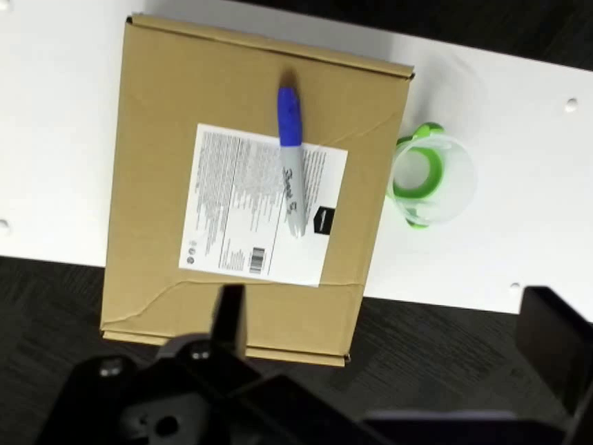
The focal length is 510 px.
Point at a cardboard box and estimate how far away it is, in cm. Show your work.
Pixel: (154, 193)
Edge pixels: (113, 175), (381, 208)
Apparent size = sqrt((381 - 113)**2 + (208 - 175)**2) = 270 px
Actual size ~ 25.0 cm
Distance from the camera = focal length * actual size / apparent size = 510 * 25.0 / 270 = 47.2 cm
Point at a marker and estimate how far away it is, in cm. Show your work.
Pixel: (292, 164)
Edge pixels: (286, 73), (298, 235)
Apparent size = sqrt((298 - 286)**2 + (235 - 73)**2) = 162 px
Actual size ~ 14.6 cm
Distance from the camera = focal length * actual size / apparent size = 510 * 14.6 / 162 = 46.0 cm
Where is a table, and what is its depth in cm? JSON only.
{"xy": [589, 201], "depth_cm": 60.1}
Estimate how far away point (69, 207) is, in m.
0.54
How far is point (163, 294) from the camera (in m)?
0.49
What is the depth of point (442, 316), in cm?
131.4
